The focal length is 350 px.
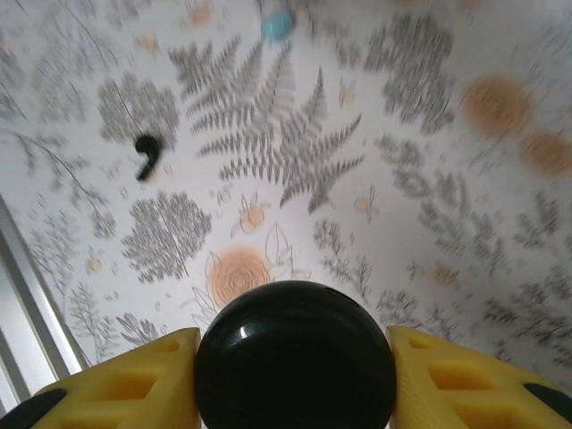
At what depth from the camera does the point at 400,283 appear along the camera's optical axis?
208mm

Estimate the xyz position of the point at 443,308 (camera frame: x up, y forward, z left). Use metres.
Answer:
(-0.055, 0.203, -0.091)

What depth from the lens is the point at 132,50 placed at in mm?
256

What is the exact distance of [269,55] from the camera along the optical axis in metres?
0.24

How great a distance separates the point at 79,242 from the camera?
23.8 centimetres

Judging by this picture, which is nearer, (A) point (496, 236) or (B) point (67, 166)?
(A) point (496, 236)

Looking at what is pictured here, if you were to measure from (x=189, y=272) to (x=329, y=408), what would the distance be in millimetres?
166

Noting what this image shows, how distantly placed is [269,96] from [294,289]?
184 mm

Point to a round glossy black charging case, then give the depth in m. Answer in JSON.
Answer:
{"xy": [295, 357], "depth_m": 0.075}

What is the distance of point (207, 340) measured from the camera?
0.259 ft

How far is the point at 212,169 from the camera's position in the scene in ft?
0.77

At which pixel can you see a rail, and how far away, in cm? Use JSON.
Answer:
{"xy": [27, 295], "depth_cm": 23.7}

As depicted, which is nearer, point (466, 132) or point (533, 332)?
point (533, 332)

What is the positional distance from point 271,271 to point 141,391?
0.15 m

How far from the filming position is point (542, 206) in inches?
8.07

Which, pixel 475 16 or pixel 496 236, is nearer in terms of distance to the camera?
pixel 496 236

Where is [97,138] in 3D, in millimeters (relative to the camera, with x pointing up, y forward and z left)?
(55, 248, 137)

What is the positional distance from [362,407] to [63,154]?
264mm

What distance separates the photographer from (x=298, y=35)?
0.24m
